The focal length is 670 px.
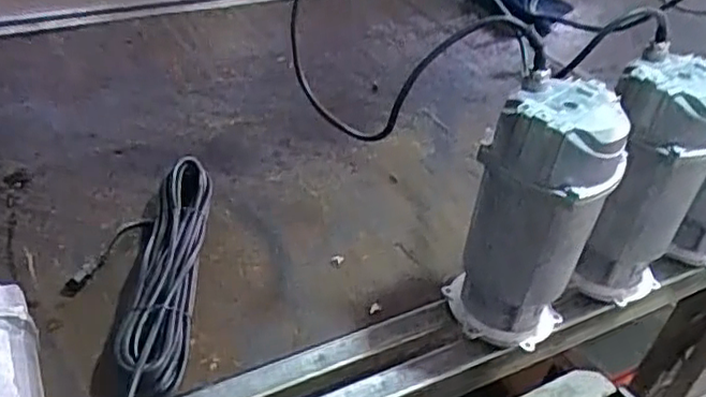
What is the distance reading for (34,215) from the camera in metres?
0.923

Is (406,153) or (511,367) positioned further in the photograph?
(406,153)

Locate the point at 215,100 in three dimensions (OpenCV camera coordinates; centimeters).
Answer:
(-24.6, -17.5, 117.9)

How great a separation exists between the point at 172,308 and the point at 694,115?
59.4 centimetres

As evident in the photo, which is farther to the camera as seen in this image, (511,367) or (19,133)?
(19,133)

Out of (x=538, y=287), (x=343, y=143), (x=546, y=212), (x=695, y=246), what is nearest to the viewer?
(x=546, y=212)

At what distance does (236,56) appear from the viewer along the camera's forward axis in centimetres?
134.8

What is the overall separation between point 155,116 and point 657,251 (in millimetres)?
776

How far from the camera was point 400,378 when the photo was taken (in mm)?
755

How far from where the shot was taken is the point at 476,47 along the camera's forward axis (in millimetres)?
1379

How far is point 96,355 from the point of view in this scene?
0.735 metres

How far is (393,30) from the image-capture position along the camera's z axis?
1.436 metres

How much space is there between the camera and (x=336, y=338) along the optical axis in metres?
0.786

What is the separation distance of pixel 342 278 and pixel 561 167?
0.336 metres

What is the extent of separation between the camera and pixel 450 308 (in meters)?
0.853

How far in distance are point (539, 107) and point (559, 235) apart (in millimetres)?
135

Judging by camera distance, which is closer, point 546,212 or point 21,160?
point 546,212

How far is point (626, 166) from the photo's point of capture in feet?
2.321

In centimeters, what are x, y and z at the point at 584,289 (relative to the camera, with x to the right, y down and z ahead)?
(29.1, 11.4, 87.2)

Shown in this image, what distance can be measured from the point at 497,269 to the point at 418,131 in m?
0.433

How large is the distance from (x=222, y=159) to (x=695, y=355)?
3.114 feet

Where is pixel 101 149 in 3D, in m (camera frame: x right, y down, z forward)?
(-0.398, -0.077, 1.038)

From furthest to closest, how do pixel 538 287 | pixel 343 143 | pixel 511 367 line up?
pixel 343 143 > pixel 511 367 > pixel 538 287
